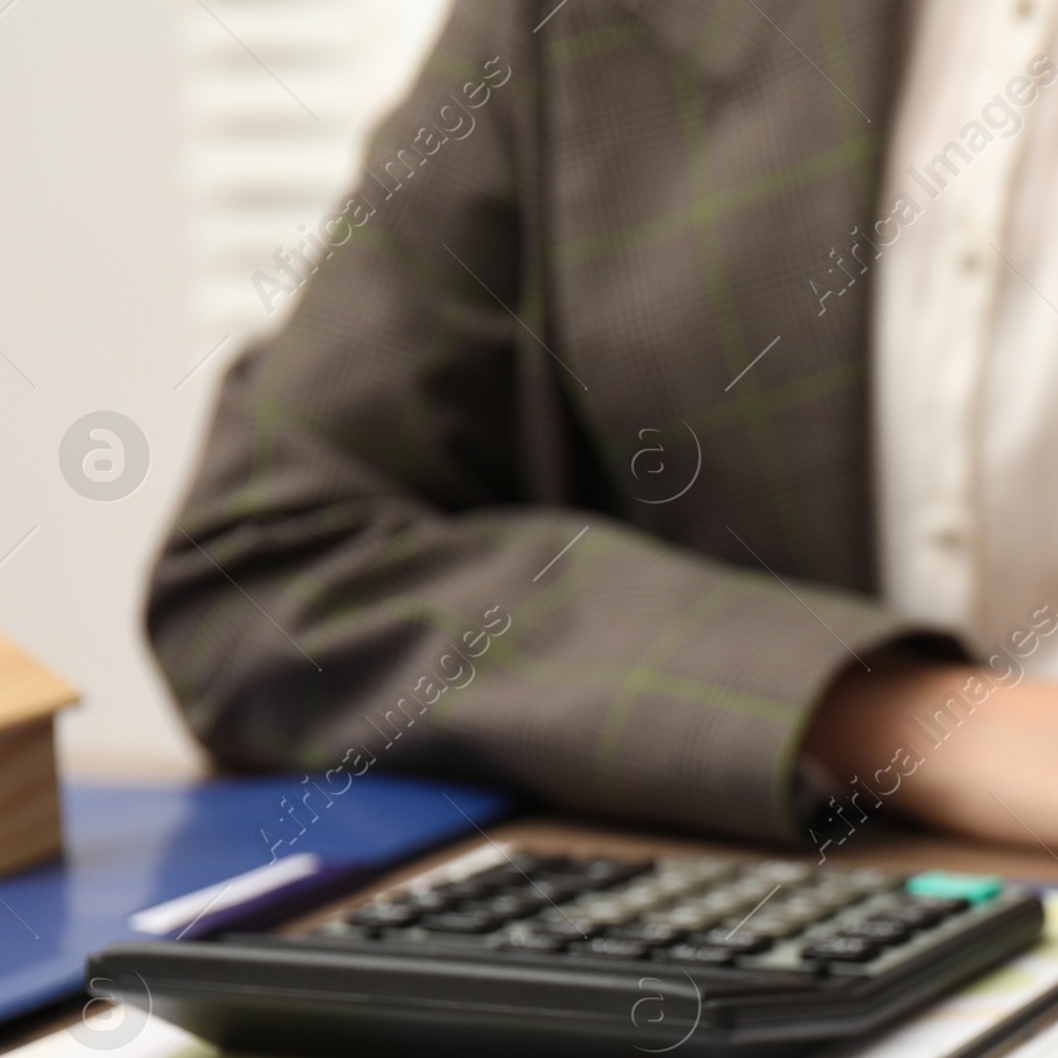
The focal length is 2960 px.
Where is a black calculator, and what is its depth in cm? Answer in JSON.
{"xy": [589, 965], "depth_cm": 57.1}
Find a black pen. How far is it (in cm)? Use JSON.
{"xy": [1017, 1025], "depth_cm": 60.2}
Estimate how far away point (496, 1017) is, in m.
0.554
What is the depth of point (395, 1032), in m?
0.567
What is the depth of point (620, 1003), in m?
0.550
